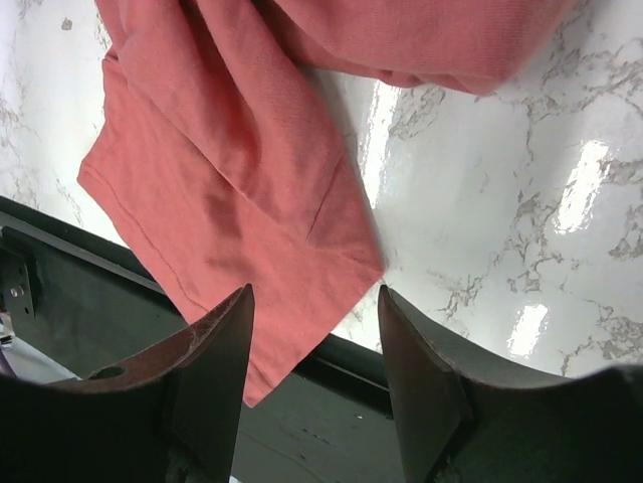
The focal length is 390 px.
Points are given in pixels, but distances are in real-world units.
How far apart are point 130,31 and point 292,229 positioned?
0.365 feet

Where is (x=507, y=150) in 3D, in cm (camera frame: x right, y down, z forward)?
(7.3, -3.6, 15.1)

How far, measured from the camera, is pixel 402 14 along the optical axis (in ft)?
0.372

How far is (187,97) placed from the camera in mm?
170

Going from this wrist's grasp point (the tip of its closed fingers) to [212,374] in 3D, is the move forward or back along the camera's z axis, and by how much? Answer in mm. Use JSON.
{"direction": "back", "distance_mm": 56}

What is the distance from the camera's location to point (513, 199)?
155 mm

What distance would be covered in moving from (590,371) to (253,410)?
193mm

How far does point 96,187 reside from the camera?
0.879 feet

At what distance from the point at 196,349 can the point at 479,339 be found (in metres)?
0.136

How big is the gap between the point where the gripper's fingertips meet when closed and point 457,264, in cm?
6.8

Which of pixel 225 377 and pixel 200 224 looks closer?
pixel 225 377

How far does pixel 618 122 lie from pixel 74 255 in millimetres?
358

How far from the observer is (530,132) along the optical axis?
14.6 centimetres

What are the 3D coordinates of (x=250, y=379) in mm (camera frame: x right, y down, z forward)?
(-43, 86, 244)

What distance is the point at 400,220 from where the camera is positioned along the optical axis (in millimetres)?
179

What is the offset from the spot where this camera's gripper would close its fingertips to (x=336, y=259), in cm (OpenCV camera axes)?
(1.0, -1.2, 5.0)

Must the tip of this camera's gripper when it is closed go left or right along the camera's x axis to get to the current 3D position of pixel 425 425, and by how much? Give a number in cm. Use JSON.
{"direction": "right", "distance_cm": 2.5}

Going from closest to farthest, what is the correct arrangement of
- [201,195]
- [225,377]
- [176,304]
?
[225,377] → [201,195] → [176,304]

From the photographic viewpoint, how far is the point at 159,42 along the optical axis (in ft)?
0.525

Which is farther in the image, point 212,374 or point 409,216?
point 409,216

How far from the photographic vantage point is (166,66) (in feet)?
0.538

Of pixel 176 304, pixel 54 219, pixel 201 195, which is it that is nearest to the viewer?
pixel 201 195

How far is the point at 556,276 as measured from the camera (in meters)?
0.156

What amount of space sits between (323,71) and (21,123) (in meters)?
0.258

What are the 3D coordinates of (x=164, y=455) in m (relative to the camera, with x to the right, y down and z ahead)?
(-0.026, 0.036, 0.066)
